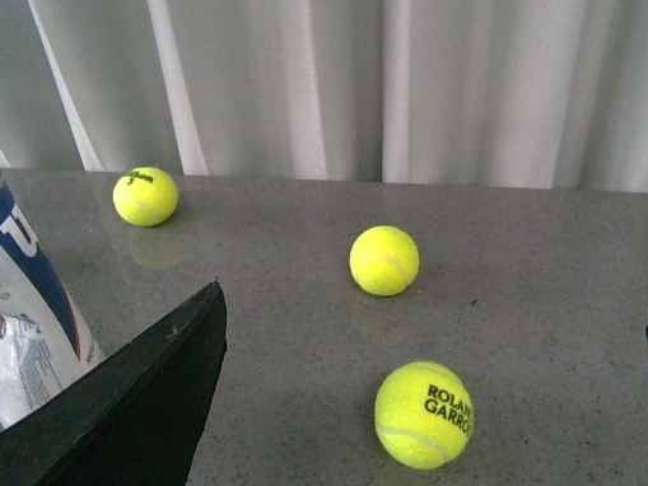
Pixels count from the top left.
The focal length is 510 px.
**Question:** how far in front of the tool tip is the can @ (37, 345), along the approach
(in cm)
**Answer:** 12.3 cm forward.

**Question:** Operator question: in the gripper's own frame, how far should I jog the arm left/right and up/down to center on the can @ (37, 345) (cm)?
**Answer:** You'd move 20.5 cm left and 14.9 cm down.

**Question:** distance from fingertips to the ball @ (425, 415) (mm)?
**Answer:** Something like 259 mm.

